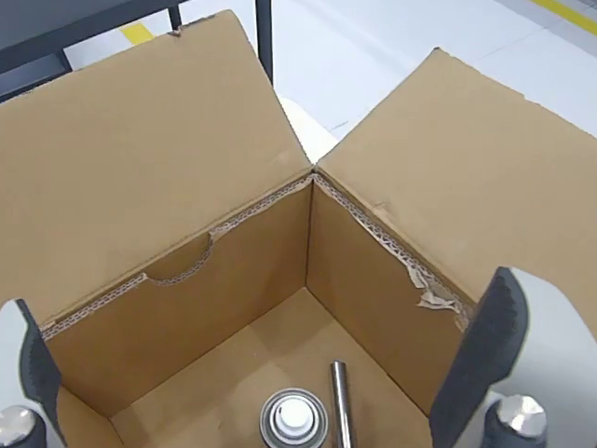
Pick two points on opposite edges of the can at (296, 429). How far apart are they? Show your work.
Actual size: about 4.3 cm
Endpoints: (265, 440), (328, 420)
Size in the image = sqrt((328 - 265)^2 + (440 - 420)^2) = 66 px
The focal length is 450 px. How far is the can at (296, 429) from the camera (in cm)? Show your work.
Depth = focal length * actual size / size in the image = 450 * 4.3 / 66 = 29.3 cm
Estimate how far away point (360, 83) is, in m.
1.565
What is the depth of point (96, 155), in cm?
27.4
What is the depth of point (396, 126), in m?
0.315
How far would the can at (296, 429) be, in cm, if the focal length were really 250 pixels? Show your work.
Depth = focal length * actual size / size in the image = 250 * 4.3 / 66 = 16.3 cm
